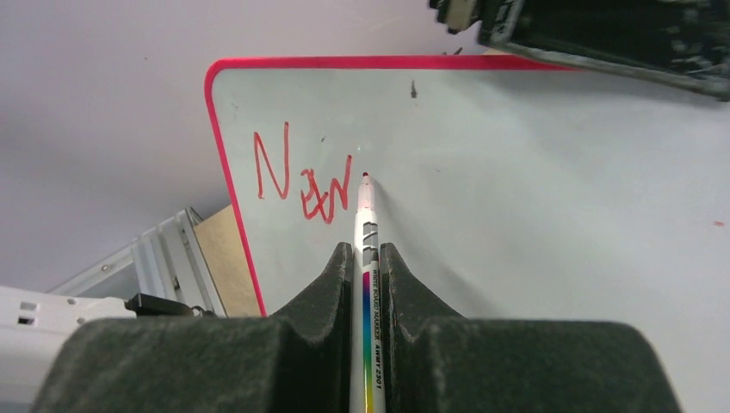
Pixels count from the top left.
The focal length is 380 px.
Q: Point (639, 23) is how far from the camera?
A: 116 millimeters
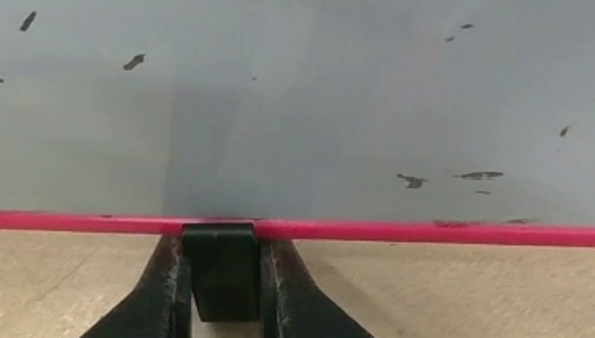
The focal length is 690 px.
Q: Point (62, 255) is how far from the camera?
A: 159 millimeters
